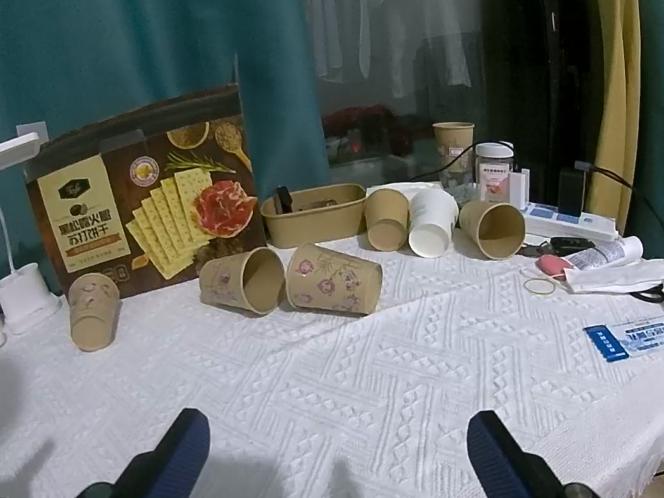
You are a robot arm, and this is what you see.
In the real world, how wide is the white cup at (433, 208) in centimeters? ~5.6 cm
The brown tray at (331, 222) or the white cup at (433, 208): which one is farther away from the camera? the brown tray
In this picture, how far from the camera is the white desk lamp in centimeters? ~49.2 cm
